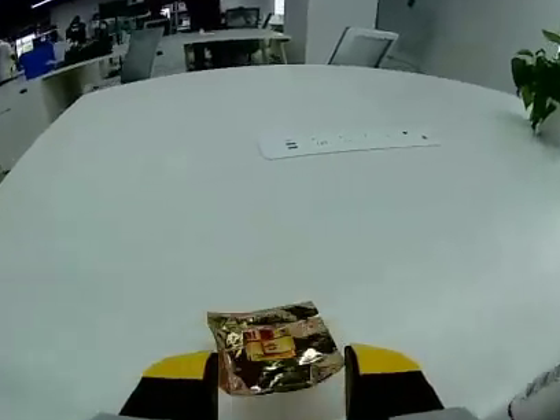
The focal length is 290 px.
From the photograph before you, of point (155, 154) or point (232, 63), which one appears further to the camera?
point (232, 63)

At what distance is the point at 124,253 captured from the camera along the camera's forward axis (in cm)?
22.4

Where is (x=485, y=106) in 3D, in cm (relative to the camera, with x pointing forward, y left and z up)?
(70.4, -64.5, 33.1)

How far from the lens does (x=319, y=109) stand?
0.499m

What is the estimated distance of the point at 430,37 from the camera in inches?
91.71

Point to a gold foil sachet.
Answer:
(272,346)

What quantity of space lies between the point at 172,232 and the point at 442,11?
319.8 centimetres

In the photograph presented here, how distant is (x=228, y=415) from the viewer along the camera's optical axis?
13.1cm

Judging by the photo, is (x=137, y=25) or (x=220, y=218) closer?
(x=220, y=218)

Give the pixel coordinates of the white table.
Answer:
(247, 205)

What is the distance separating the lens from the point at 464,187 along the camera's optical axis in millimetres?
317

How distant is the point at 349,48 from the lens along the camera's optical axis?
957 mm

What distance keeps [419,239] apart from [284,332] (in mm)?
178

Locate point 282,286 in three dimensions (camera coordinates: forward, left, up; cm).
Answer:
(20.6, -0.1, -5.5)

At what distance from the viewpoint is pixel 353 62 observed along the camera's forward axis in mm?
1063

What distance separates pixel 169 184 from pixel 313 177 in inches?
6.32

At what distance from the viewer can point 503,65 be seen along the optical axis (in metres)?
1.685

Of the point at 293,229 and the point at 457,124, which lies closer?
the point at 293,229

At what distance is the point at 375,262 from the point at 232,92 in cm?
49.6

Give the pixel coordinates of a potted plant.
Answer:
(557, 96)
